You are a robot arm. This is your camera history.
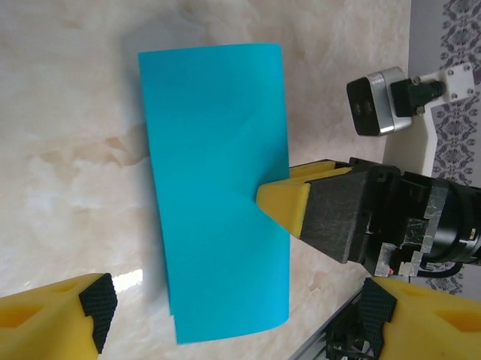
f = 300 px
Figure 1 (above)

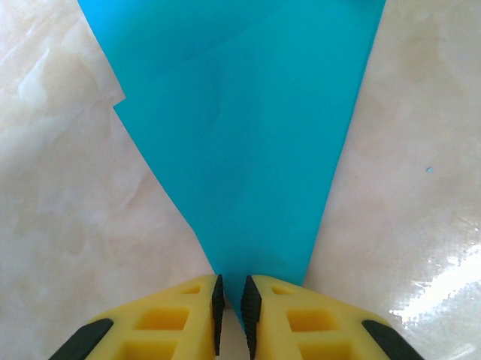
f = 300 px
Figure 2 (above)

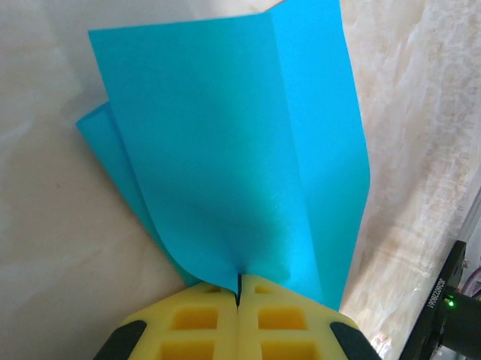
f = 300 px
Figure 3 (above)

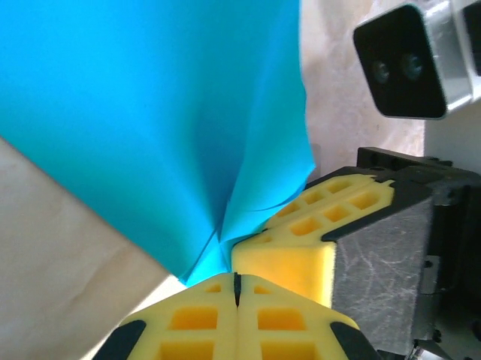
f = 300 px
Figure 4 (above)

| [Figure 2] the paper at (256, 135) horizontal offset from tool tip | Right 0.5 centimetres. |
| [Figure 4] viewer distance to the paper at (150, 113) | 8.7 centimetres. |
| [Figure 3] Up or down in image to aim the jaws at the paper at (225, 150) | Up. |
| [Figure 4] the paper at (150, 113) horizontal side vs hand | Left. |
